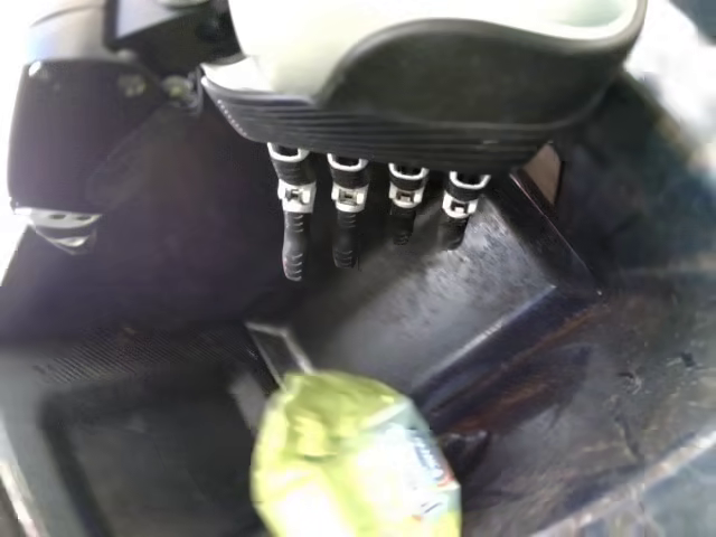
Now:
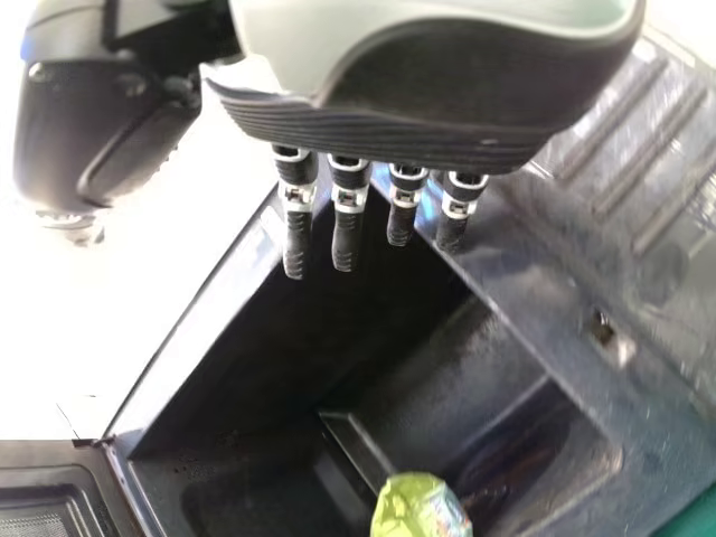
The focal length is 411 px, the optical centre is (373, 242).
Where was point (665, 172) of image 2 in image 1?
out of view
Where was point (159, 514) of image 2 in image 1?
[6, 422]
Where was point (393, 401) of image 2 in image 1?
[338, 316]
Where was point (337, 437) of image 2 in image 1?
[266, 357]
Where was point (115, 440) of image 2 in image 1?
out of view
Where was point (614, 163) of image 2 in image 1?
out of view
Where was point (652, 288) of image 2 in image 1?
out of view
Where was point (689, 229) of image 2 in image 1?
out of view
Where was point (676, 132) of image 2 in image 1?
out of view
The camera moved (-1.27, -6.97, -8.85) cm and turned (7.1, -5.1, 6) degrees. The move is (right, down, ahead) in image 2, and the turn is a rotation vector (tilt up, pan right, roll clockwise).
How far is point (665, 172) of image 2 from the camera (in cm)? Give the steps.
In image 1: out of view, so can't triangulate
Depth ≈ 11.6 cm
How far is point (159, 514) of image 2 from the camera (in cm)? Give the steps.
In image 1: (6, 422)
Lens distortion: too large to triangulate
Depth ≈ 24.5 cm
